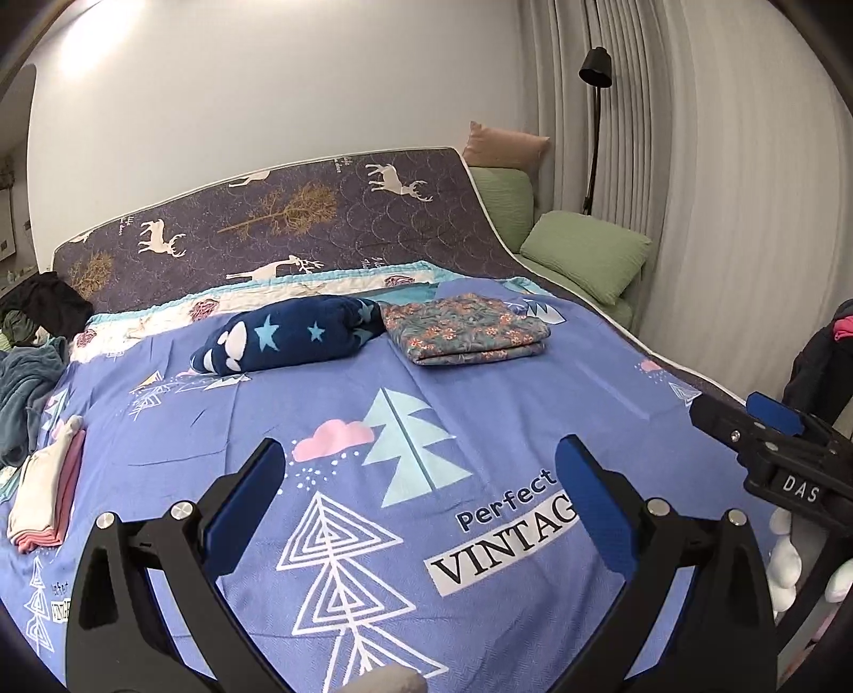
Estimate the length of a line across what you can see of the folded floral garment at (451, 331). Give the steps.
Physical size ≈ 23.0 cm
Opposite edges: (391, 339), (540, 320)
Apparent size = √((540 − 391)² + (339 − 320)²) = 150 px
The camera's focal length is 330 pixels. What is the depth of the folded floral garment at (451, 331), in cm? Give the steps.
Depth = focal length × physical size / apparent size = 330 × 23.0 / 150 = 50.6 cm
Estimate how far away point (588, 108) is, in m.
0.971
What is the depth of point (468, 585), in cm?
18.9
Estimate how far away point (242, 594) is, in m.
0.166
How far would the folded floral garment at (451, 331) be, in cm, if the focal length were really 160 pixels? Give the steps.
Depth = focal length × physical size / apparent size = 160 × 23.0 / 150 = 24.5 cm
